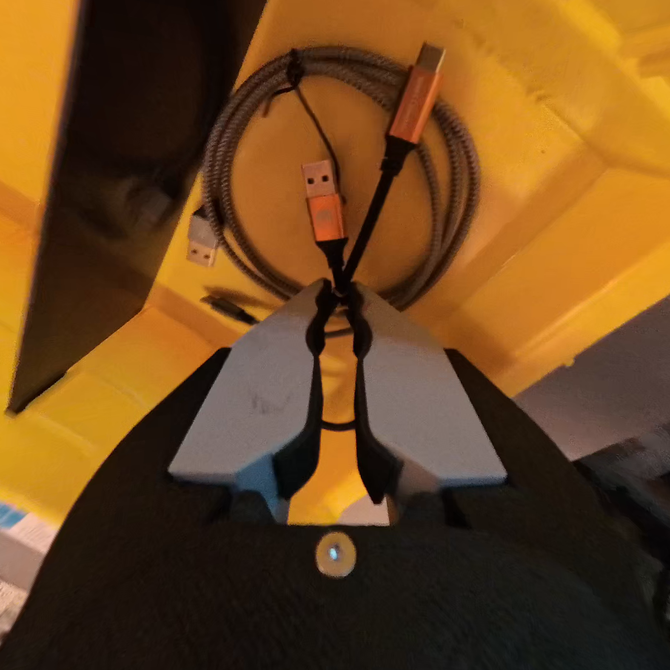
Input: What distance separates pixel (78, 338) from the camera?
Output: ~14.2 cm.
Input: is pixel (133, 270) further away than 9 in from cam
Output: No.
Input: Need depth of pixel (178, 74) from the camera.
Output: ~9.4 cm.
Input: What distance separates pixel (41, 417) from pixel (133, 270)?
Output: ~6.8 cm.
